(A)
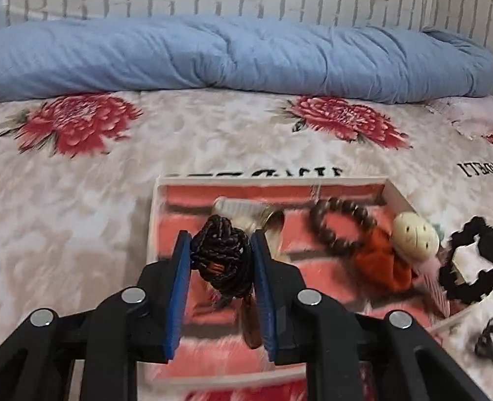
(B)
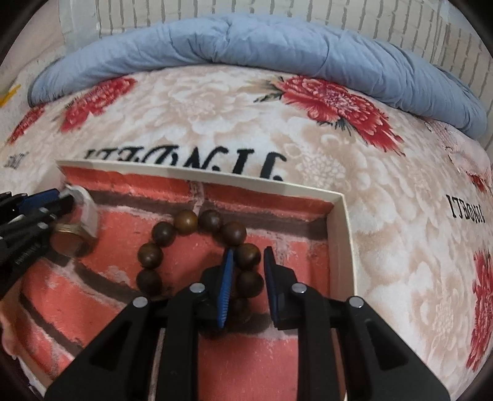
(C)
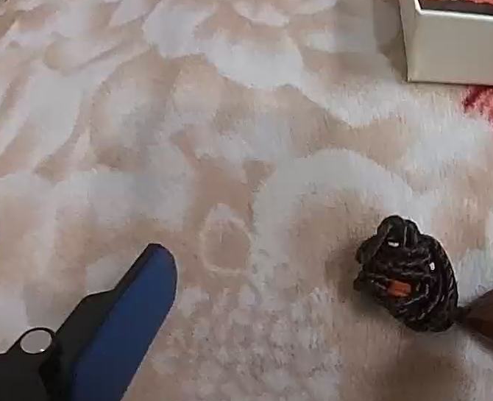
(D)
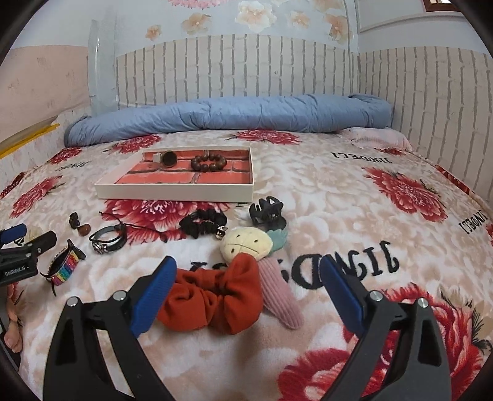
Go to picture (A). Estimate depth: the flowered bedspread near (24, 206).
0.310 m

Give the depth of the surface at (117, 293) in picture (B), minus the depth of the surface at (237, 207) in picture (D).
-0.208 m

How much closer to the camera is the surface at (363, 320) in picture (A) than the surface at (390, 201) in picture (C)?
0.073 m

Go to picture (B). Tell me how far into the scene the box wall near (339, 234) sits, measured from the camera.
0.135 m

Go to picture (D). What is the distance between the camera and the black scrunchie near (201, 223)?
0.250 m

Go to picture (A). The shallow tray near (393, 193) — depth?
0.410 m

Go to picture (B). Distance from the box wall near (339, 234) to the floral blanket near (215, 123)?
0.190 m

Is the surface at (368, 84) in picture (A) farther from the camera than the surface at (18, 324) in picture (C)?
yep

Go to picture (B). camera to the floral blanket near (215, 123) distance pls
0.225 m

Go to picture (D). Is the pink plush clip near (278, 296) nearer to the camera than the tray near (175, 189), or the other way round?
the pink plush clip

